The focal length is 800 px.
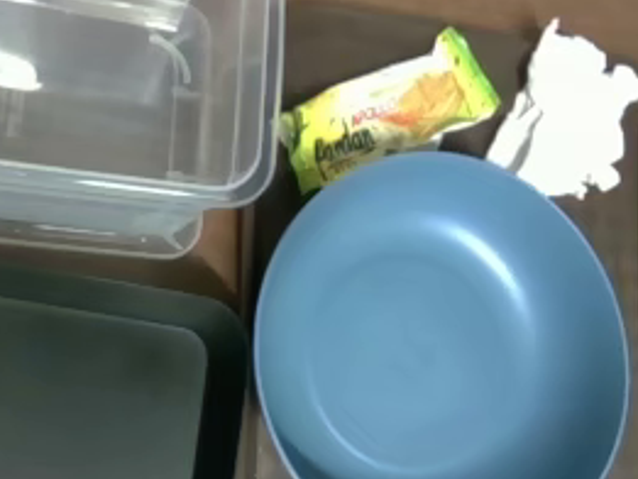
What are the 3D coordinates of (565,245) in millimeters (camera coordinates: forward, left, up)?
(442, -130, -4)

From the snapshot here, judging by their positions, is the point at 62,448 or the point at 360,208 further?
the point at 360,208

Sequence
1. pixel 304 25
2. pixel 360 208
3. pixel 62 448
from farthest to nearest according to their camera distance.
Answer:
pixel 304 25 > pixel 360 208 > pixel 62 448

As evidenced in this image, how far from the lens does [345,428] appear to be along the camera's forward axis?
40.1 centimetres

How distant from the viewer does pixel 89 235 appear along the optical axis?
1.246ft

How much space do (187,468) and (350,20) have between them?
26.4cm

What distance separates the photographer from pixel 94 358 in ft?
1.212

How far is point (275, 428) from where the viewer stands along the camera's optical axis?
35.6 centimetres

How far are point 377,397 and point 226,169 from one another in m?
0.146

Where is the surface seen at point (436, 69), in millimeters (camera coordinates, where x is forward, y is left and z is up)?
(465, -64, 95)

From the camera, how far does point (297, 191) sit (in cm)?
42.9

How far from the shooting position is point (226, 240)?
0.410 m

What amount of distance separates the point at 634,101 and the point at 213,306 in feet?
0.971

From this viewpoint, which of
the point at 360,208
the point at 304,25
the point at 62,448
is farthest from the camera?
the point at 304,25

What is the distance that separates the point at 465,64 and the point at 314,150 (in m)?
0.105

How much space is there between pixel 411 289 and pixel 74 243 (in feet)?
0.586

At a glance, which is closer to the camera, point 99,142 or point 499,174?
point 99,142

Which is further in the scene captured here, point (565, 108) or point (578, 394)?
point (565, 108)

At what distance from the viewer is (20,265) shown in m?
0.355

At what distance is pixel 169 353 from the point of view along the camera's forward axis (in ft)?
1.260

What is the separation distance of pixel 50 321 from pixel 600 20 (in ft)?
1.293

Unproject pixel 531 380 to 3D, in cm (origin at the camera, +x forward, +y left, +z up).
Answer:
(43.9, -11.3, -7.6)

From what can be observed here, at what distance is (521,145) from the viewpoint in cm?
47.8
